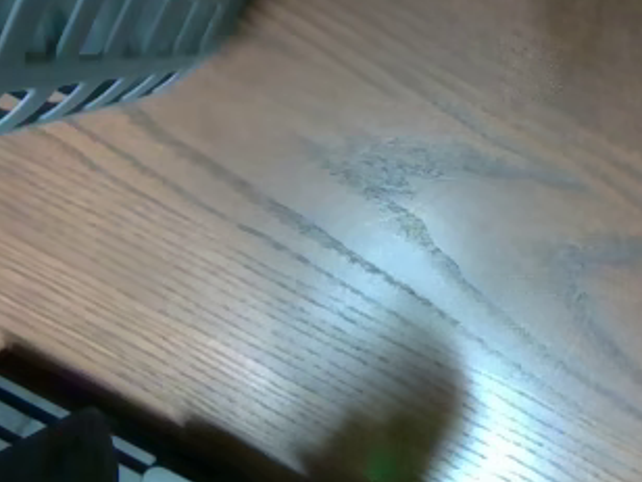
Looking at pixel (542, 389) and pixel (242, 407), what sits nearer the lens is pixel (542, 389).
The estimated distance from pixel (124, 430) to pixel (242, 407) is 6 cm.
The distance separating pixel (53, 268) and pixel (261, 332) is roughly 12 cm.
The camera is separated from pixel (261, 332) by 35 cm.
